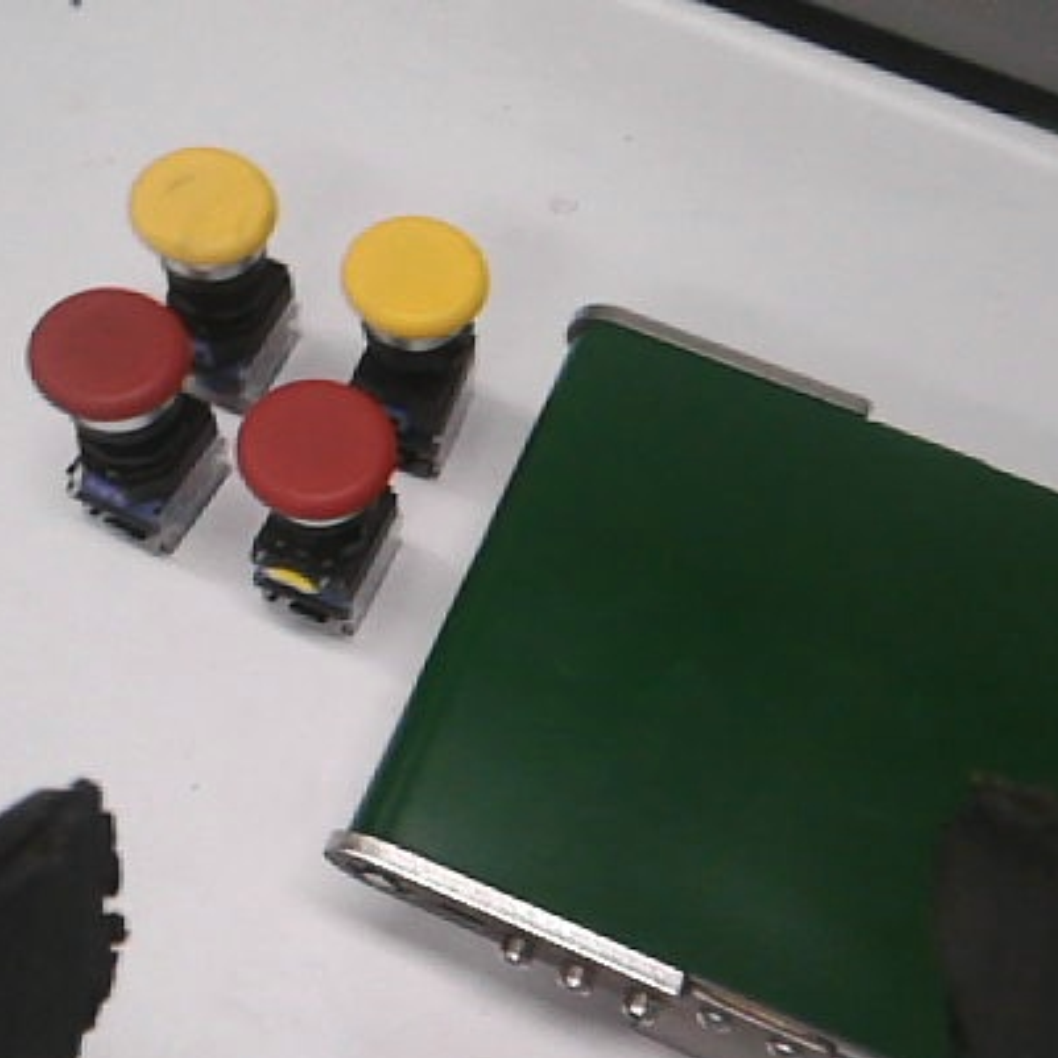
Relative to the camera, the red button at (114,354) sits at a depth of 32 centimetres.
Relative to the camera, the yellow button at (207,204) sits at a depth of 34 centimetres.
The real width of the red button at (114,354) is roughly 4 centimetres.
